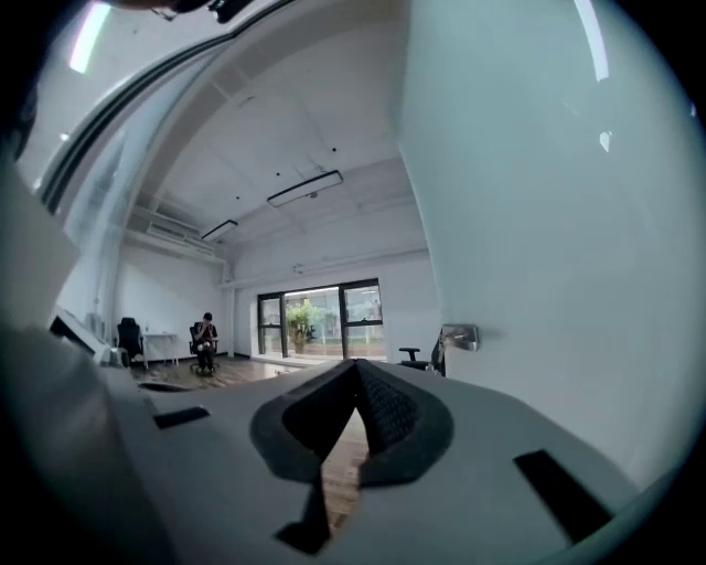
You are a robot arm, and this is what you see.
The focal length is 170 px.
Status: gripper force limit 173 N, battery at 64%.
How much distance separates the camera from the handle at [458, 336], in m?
0.43

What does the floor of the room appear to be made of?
The floor appears to be made of wood or wood-look planks.

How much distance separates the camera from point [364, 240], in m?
3.23

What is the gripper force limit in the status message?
The gripper force limit is 173 N.

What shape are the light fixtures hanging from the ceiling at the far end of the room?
Long, thin rectangles

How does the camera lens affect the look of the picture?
The wide fisheye lens bends straight lines and leaves the corners dark.

